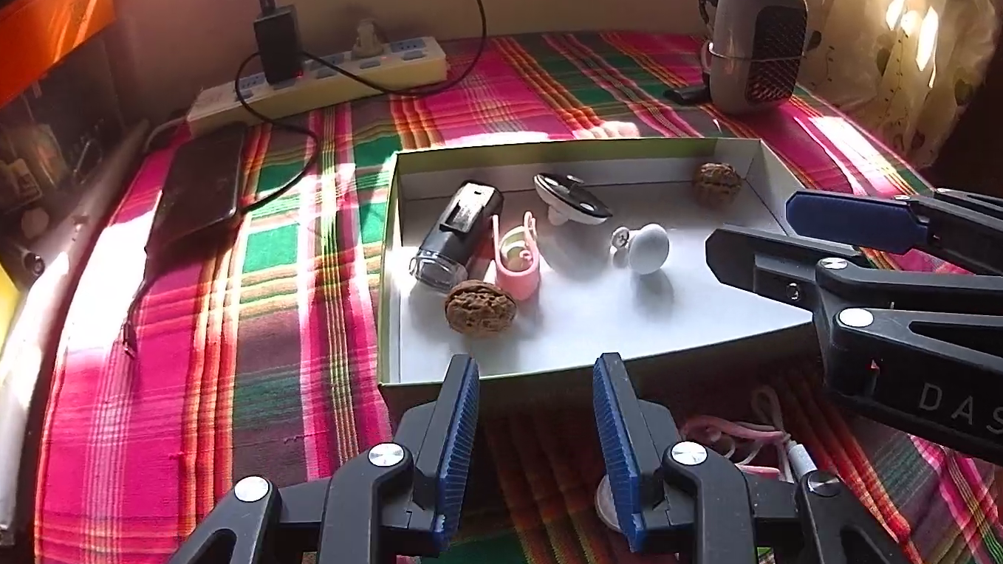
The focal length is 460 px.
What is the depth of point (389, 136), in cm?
32.6
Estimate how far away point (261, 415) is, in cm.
16.6
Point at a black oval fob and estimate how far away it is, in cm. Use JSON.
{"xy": [571, 201], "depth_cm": 24.2}
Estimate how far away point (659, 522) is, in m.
0.065
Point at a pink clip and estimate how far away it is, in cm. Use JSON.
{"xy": [515, 258], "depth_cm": 22.5}
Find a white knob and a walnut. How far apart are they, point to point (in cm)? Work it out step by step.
White knob: at (645, 249), depth ~ 22.3 cm
Walnut: at (481, 306), depth ~ 18.6 cm
Offset across the image ~ 8.1 cm
Depth offset = 22.3 - 18.6 = 3.7 cm
Straight-line distance = sqrt(offset across the image**2 + depth offset**2) = sqrt(8.1**2 + 3.7**2) = 8.9 cm
